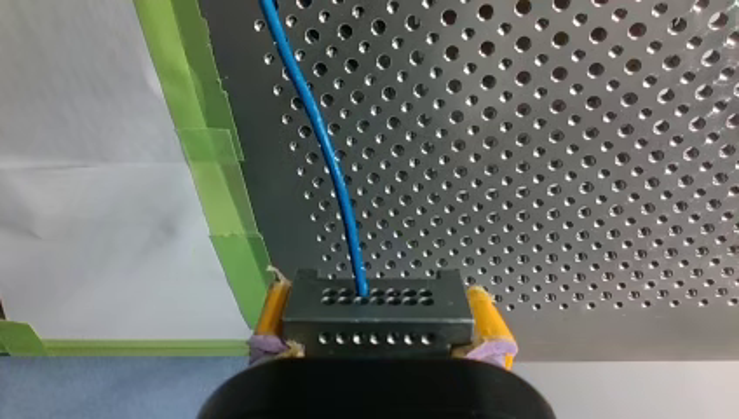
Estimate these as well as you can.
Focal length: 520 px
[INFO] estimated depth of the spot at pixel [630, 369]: 18 inches
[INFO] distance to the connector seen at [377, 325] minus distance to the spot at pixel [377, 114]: -9 inches
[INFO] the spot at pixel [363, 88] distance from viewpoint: 13 inches
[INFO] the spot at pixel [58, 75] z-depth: 14 inches
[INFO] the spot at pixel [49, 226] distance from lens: 17 inches
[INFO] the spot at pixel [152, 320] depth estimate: 19 inches
